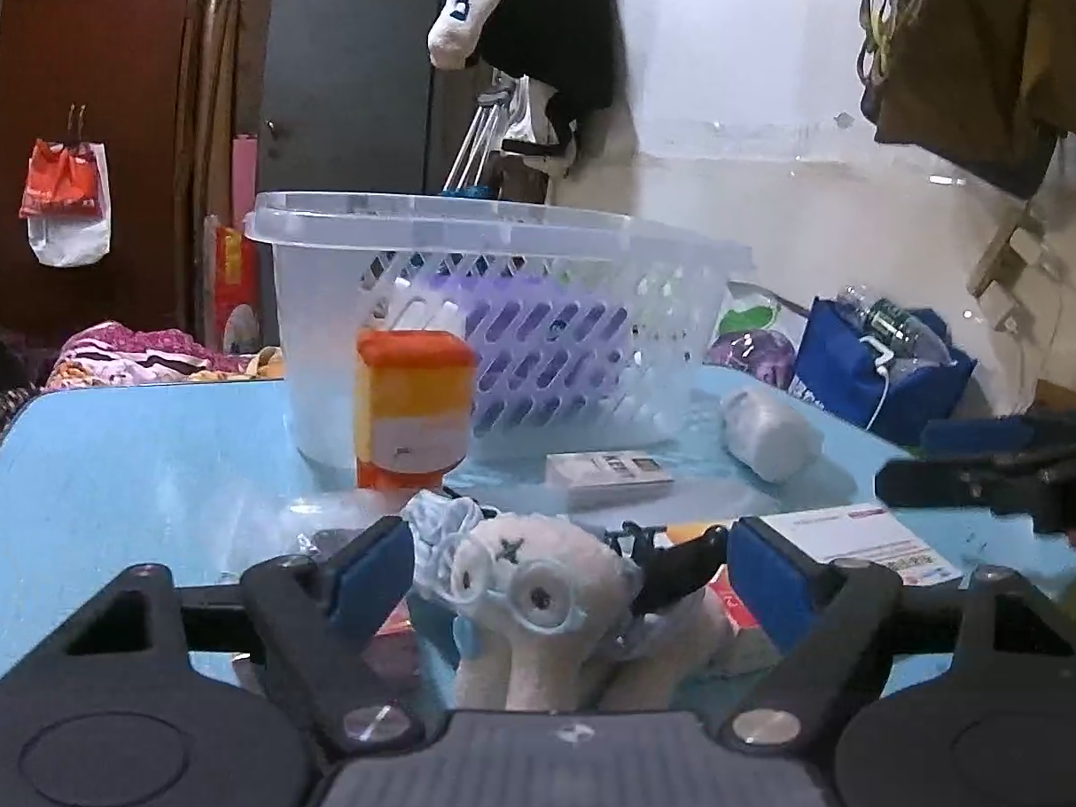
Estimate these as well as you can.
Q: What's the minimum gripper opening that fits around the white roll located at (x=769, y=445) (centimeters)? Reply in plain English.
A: The real width of the white roll located at (x=769, y=445) is roughly 4.4 cm.
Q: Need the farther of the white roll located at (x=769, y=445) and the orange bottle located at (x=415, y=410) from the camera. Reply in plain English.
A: Out of the white roll located at (x=769, y=445) and the orange bottle located at (x=415, y=410), the one further from the camera is the white roll.
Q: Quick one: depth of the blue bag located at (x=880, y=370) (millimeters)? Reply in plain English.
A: The blue bag located at (x=880, y=370) lies at roughly 799 mm from the camera.
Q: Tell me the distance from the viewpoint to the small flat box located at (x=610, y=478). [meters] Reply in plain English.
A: The z-distance from the camera to the small flat box located at (x=610, y=478) is 0.325 m.
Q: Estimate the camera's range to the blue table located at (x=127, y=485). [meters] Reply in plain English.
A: In camera coordinates, the blue table located at (x=127, y=485) has a depth of 0.268 m.
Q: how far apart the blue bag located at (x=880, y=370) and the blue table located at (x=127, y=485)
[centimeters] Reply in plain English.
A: A straight line from the blue bag located at (x=880, y=370) to the blue table located at (x=127, y=485) would be 82.0 cm long.
